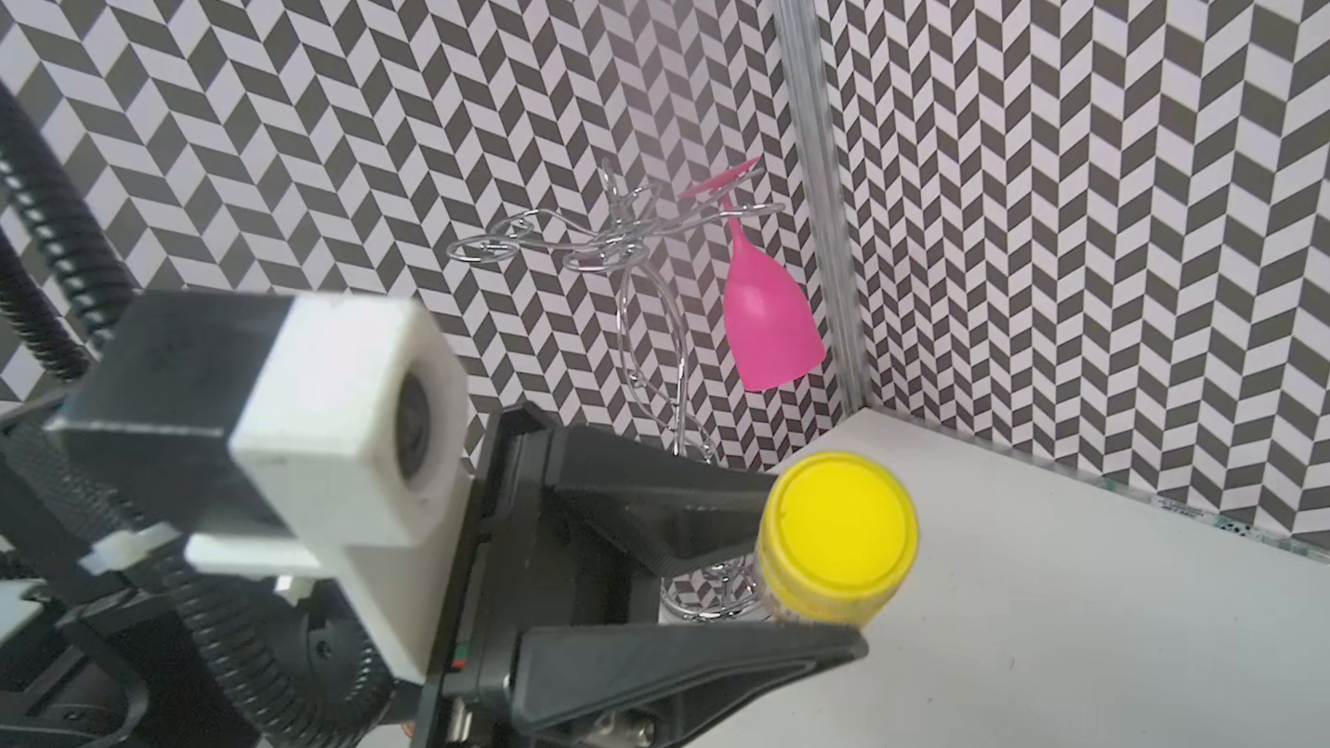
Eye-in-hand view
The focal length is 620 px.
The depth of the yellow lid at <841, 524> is 13.4 centimetres.
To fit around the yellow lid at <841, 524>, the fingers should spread 3.3 centimetres.
